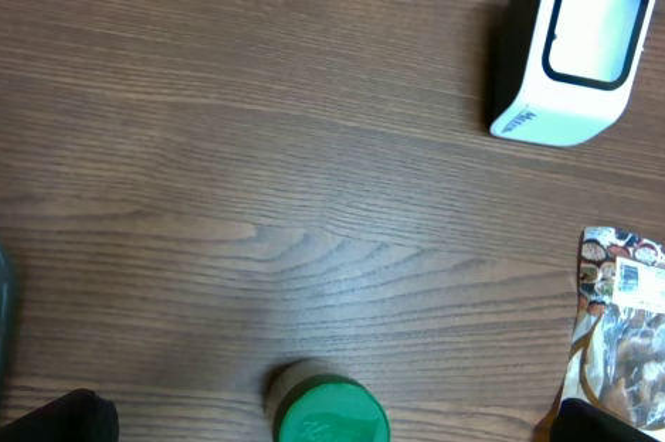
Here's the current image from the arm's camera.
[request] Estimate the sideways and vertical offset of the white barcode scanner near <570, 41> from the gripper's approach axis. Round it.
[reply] right by 0.17 meters, up by 0.07 meters
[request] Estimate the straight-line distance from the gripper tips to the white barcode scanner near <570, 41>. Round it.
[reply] 0.34 meters
